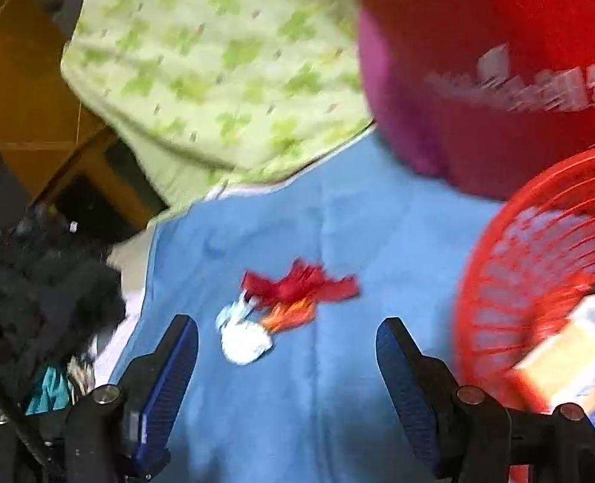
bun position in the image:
Not in frame.
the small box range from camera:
0.167 m.
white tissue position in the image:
column 244, row 341
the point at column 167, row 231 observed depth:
0.924 m.
